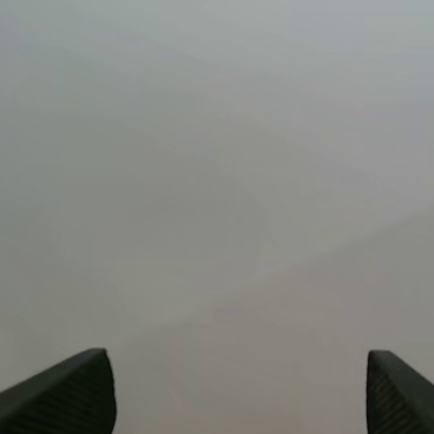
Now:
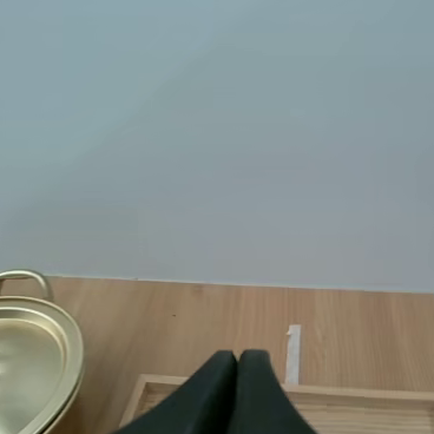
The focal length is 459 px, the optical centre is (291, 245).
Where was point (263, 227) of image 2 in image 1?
out of view
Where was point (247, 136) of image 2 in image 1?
[184, 394]
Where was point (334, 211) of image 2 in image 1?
out of view
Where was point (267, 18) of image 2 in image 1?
[211, 319]
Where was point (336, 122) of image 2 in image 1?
[263, 394]
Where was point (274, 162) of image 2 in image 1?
[206, 415]
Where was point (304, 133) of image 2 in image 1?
[235, 399]
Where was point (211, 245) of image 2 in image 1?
out of view
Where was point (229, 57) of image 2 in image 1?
[176, 339]
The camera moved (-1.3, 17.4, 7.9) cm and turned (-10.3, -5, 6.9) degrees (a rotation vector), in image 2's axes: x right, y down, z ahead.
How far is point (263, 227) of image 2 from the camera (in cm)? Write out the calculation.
Same point in image 1: out of view, so can't triangulate
Depth ≈ 47.3 cm
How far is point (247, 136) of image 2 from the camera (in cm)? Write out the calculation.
Same point in image 1: (184, 394)
Lens distortion: small
Without the rotation = (184, 394) rotated by (10.3, 5, -6.9) degrees = (242, 314)
Shift in y = 314 − 136 = 178 px
Pixels from centre = 314 − 245 = 69 px
Depth = (focal length × move down − pixels from centre × move ahead) / shift = (459 × 17.4 − 69 × 7.9) / 178 = (7986.6 − 545.1) / 178 = 7441.5 / 178 = 41.8 cm
